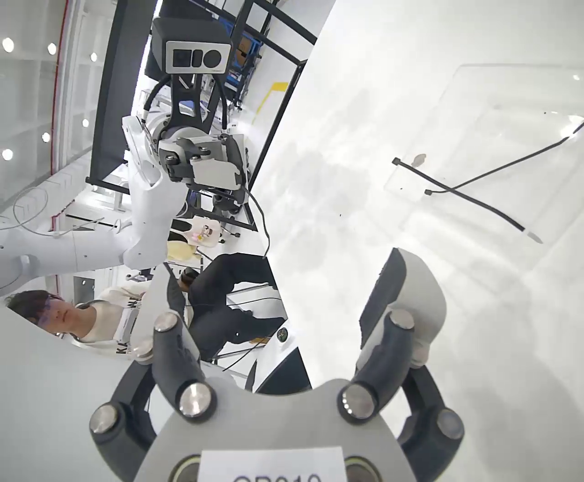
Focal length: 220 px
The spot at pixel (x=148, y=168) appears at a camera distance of 33 cm.
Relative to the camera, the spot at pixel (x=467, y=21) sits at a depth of 19 cm.
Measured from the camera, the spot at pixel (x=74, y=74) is 274 cm away.
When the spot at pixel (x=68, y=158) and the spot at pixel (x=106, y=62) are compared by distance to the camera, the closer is the spot at pixel (x=106, y=62).
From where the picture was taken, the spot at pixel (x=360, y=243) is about 24 cm away.
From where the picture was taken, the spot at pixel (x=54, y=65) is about 258 cm away.
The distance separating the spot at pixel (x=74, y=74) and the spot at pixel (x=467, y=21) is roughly 435 cm.
